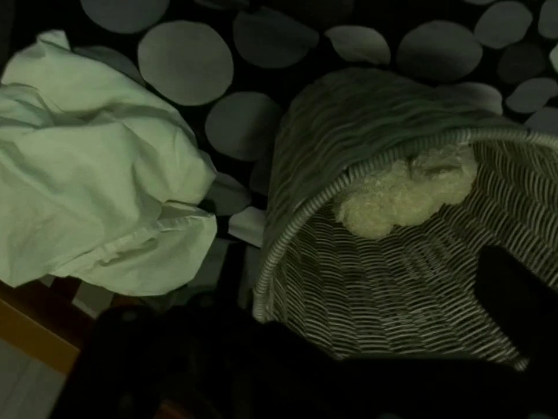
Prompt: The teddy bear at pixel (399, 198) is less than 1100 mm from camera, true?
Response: yes

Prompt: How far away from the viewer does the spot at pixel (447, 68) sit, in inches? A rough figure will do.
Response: approx. 19 in

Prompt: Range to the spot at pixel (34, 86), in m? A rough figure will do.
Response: approx. 0.45 m

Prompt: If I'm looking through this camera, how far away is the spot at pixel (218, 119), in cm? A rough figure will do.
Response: approx. 50 cm

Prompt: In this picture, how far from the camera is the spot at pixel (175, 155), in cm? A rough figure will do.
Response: approx. 48 cm

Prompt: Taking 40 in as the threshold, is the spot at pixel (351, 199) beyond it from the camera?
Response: no

